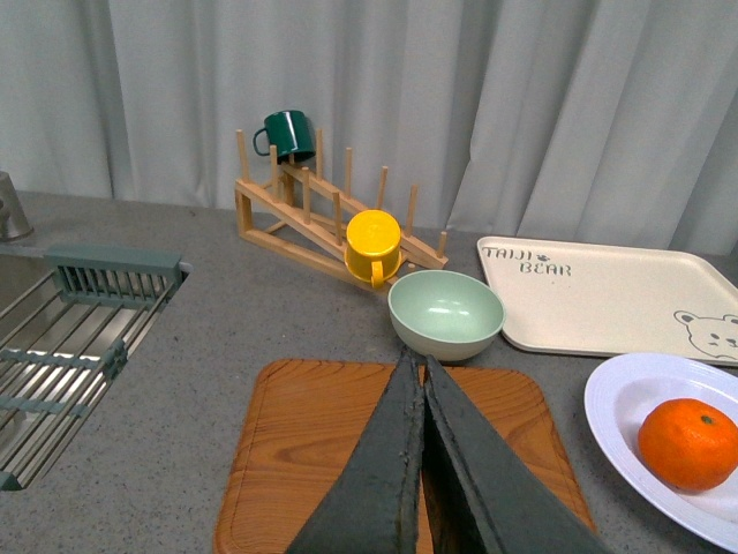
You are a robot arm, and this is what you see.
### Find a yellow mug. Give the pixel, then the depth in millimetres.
column 374, row 245, 560 millimetres

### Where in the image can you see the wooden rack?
column 303, row 216

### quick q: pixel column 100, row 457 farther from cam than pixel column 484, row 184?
no

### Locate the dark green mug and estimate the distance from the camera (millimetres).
column 286, row 134, 705 millimetres

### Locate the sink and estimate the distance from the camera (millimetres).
column 68, row 346, 612 millimetres

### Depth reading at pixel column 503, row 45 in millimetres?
635

